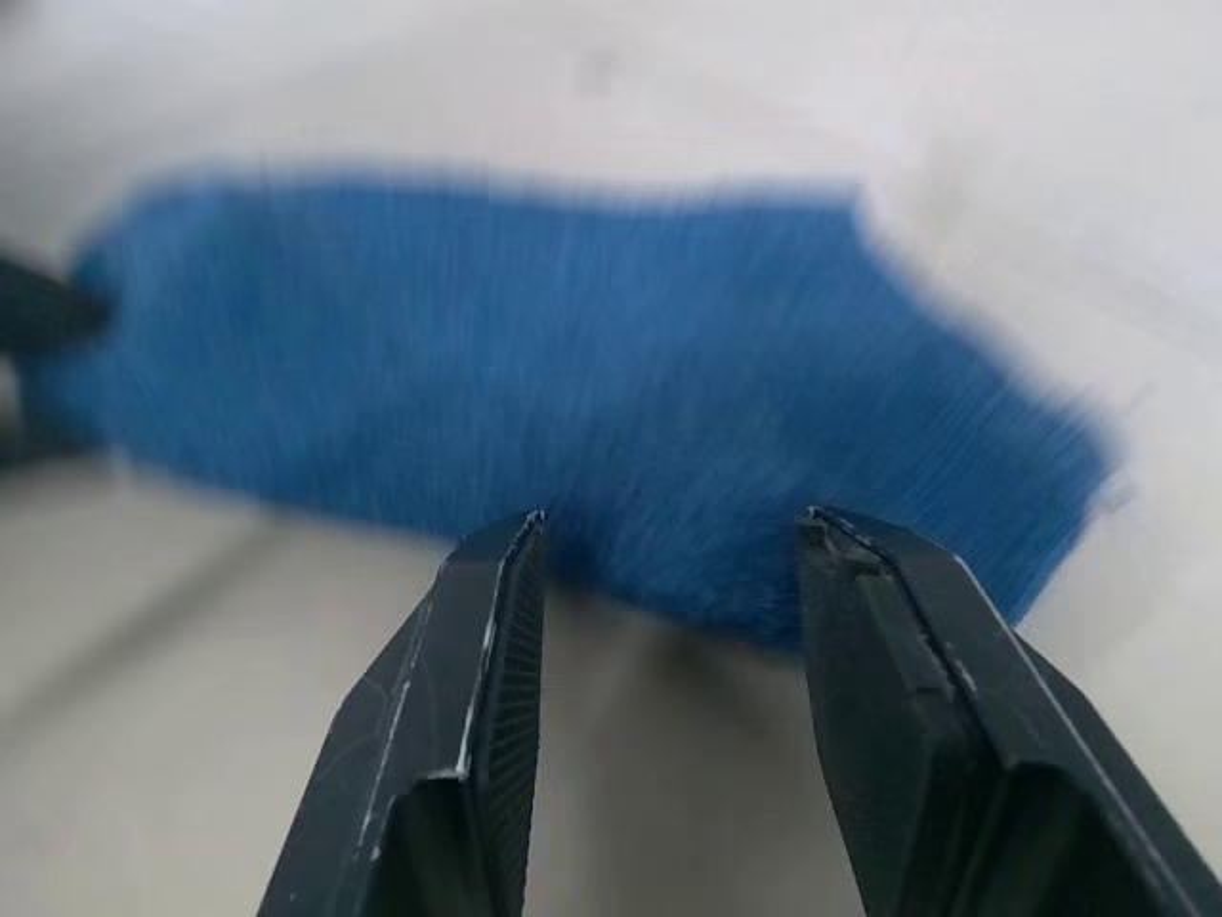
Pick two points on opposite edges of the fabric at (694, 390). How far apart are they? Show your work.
Actual span ~ 15.0 cm
Edge pixels: (114, 223), (1086, 504)
Span in pixels = sqrt((1086 - 114)**2 + (504 - 223)**2) = 1012 px
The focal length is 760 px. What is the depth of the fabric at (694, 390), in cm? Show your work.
Distance from the camera = focal length * actual span / span in pixels = 760 * 15.0 / 1012 = 11.3 cm
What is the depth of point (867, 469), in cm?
9.9
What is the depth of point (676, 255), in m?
0.12
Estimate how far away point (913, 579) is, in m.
0.07
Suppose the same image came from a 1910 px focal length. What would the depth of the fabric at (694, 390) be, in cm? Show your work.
Distance from the camera = focal length * actual span / span in pixels = 1910 * 15.0 / 1012 = 28.3 cm
